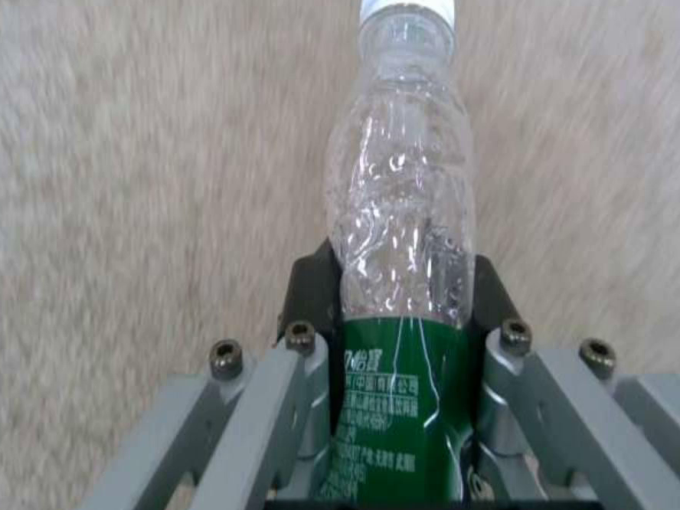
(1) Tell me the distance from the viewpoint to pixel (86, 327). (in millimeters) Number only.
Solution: 174
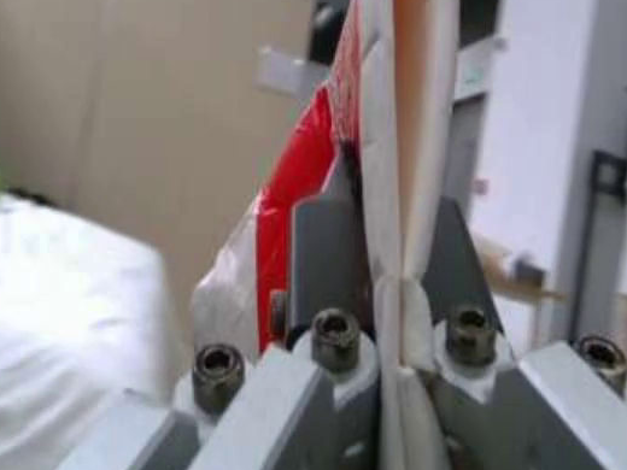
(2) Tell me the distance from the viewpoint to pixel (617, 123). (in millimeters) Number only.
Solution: 4015
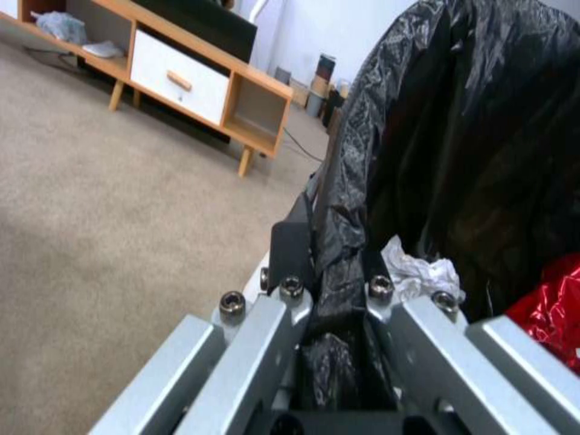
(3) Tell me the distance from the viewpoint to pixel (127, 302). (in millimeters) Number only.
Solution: 726
